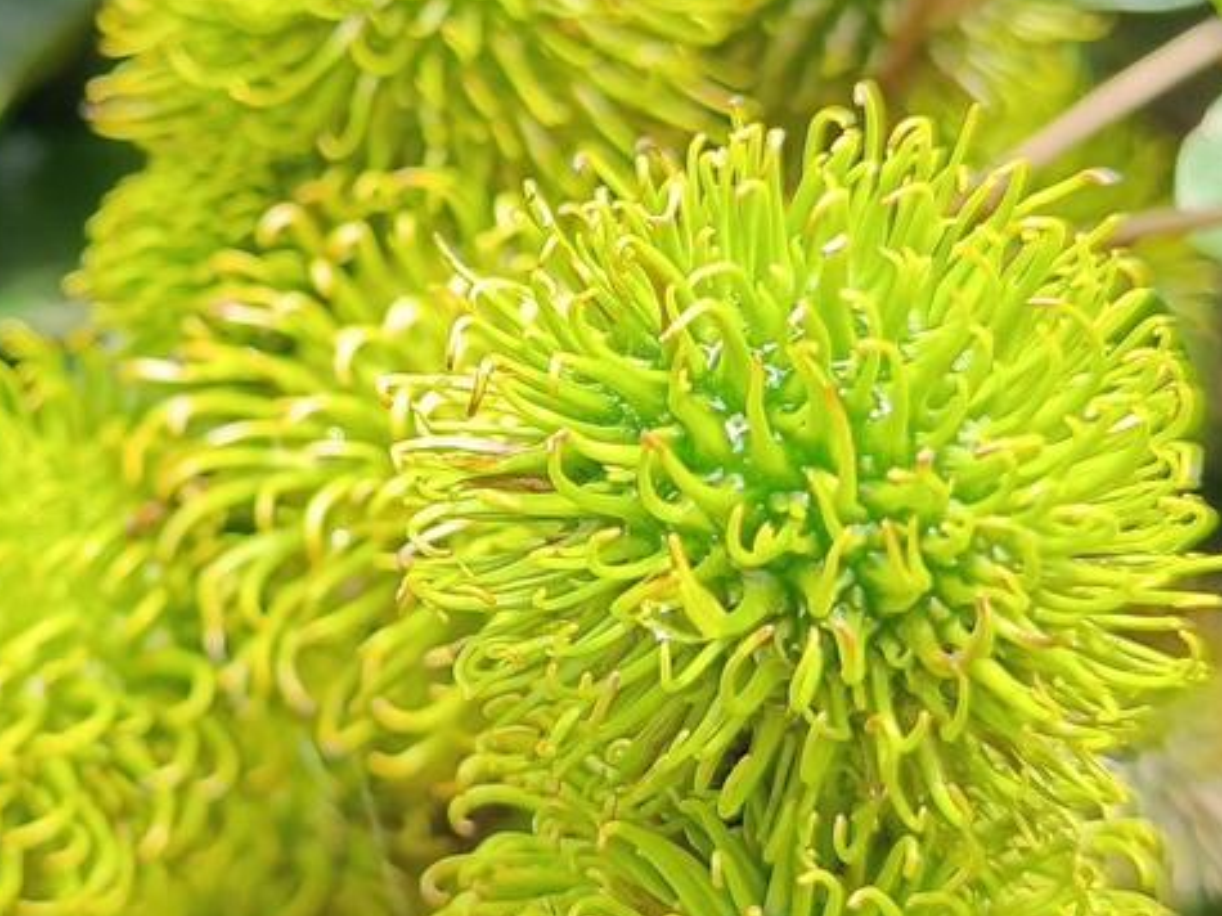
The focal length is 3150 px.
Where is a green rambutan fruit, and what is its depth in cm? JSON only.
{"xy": [811, 485], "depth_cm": 20.2}
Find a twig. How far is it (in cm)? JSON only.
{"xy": [1128, 93], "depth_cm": 24.2}
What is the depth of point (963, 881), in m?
0.207
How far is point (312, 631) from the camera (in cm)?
24.3
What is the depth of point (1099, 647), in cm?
20.6
